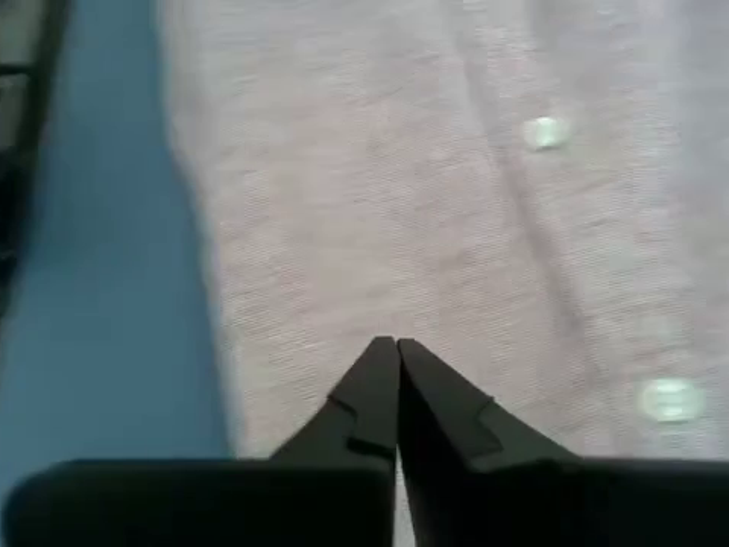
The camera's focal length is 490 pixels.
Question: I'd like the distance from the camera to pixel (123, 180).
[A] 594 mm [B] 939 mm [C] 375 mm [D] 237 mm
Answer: [D] 237 mm

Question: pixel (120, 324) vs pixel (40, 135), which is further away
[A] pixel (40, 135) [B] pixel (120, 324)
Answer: [A] pixel (40, 135)

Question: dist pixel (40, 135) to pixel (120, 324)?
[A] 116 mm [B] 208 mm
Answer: [A] 116 mm

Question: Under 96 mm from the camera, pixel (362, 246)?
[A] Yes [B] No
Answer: [B] No

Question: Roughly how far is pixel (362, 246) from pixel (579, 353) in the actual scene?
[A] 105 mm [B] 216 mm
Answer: [A] 105 mm

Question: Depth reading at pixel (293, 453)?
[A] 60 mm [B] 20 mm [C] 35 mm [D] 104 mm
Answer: [A] 60 mm

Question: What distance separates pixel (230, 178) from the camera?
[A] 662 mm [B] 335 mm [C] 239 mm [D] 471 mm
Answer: [C] 239 mm

